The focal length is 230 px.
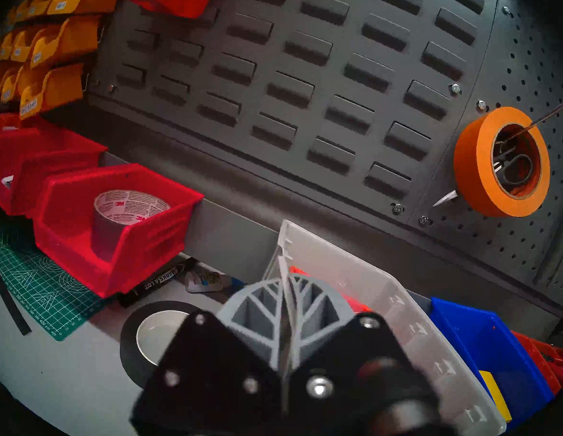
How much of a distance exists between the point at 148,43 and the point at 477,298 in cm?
58.5

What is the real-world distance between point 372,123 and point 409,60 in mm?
82

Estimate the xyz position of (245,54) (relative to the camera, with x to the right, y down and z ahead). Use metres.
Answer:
(-0.042, -0.191, 0.251)

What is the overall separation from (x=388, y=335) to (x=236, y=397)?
4.5cm

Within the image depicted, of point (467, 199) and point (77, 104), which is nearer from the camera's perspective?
point (467, 199)

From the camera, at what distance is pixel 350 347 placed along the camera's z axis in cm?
6.1

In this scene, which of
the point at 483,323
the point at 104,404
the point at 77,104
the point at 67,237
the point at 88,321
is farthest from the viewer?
the point at 77,104

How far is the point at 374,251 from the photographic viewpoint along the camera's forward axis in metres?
0.31

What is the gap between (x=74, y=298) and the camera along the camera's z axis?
0.24m

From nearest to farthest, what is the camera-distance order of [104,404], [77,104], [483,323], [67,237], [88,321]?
[104,404] < [67,237] < [88,321] < [483,323] < [77,104]

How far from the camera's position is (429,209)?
266mm

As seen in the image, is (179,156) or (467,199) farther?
(179,156)

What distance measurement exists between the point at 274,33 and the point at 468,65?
22.7 centimetres

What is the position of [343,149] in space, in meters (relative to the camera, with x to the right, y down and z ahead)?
(0.072, -0.079, 0.263)

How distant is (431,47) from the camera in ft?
0.70

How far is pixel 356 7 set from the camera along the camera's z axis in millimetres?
217

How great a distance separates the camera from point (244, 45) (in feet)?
0.81

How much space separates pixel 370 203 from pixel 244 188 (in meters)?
0.17

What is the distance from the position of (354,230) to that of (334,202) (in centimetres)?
6.1

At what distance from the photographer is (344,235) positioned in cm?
32.6

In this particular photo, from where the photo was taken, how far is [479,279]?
289 mm

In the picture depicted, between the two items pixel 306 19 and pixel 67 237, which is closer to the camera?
pixel 67 237

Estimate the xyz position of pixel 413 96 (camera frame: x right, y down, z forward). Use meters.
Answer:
(0.146, -0.134, 0.233)
